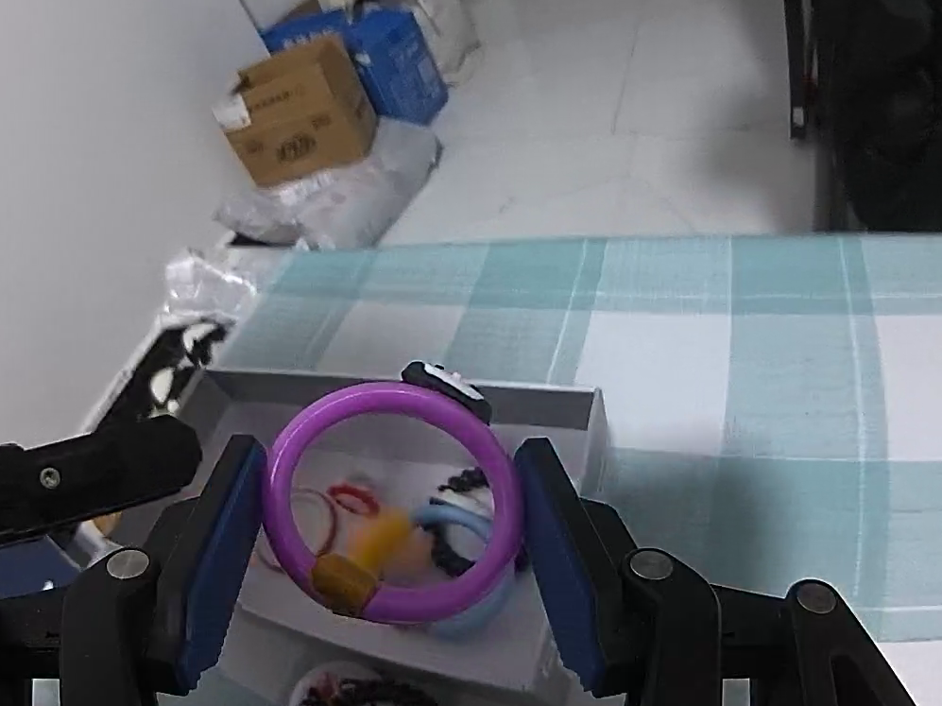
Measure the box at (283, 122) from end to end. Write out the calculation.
True size: about 29.0 cm
Edge pixels: (232, 146), (361, 86)
Apparent size = sqrt((361 - 232)^2 + (146 - 86)^2) = 142 px
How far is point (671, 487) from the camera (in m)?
0.198
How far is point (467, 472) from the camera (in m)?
0.234
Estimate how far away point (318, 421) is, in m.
0.114
